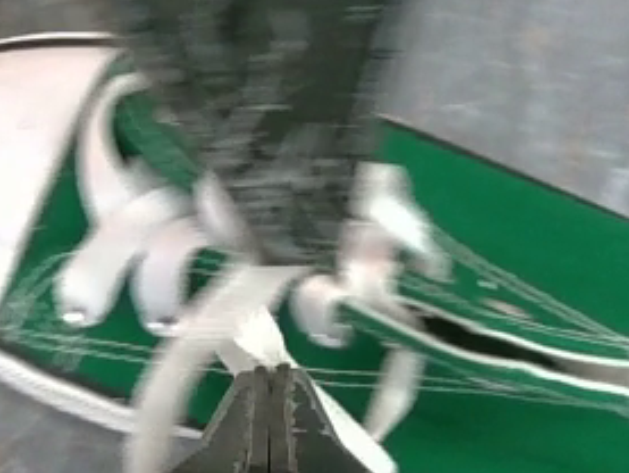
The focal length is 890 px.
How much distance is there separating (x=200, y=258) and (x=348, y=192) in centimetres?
6.1

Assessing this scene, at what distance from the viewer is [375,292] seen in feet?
0.509

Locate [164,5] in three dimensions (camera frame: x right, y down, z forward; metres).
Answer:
(-0.017, -0.025, 0.099)

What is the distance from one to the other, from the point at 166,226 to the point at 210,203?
0.033 feet

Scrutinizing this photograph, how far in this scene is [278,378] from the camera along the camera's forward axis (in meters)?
0.137

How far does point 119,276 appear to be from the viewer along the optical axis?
17.7 cm

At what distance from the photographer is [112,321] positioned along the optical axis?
181 millimetres

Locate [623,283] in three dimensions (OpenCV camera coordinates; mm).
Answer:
(60, 9, 174)

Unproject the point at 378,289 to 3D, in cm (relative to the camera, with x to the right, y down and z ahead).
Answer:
(1.1, 0.9, 15.5)

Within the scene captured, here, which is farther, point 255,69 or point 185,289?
point 185,289

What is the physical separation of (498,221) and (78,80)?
9.9 centimetres

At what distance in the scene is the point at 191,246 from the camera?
178 millimetres

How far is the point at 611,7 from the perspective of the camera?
23.8cm

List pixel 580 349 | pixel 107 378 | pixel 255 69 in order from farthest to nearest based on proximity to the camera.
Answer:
pixel 107 378 → pixel 580 349 → pixel 255 69

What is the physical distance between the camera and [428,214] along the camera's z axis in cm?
18.4

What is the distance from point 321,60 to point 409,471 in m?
0.093

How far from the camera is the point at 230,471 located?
0.097m

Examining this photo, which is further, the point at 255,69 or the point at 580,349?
the point at 580,349

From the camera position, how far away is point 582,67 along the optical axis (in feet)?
0.767

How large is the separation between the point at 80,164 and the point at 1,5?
0.091 meters

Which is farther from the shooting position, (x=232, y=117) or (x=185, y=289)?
(x=185, y=289)

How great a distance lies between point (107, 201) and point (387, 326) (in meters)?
0.067

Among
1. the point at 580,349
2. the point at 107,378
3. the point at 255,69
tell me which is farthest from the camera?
the point at 107,378
